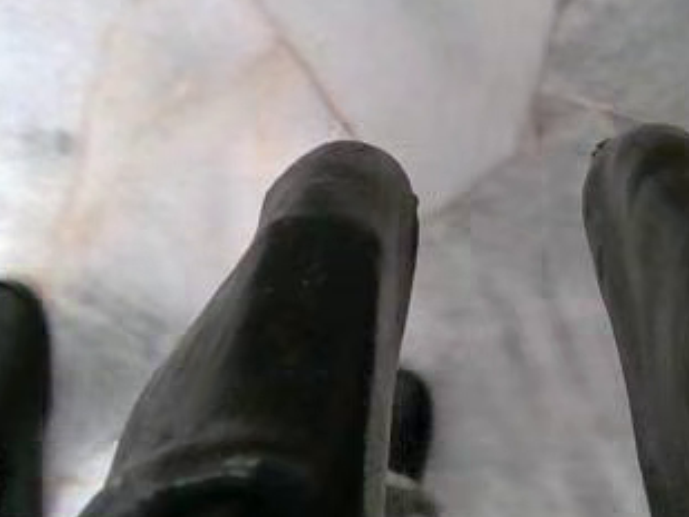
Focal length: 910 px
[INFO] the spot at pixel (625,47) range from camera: 65cm
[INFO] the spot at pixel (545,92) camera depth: 65cm
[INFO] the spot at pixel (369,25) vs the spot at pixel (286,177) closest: the spot at pixel (286,177)
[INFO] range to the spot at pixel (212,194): 67cm
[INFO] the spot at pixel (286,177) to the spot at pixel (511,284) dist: 58cm
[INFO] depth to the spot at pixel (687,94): 65cm
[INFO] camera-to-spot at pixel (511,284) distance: 65cm
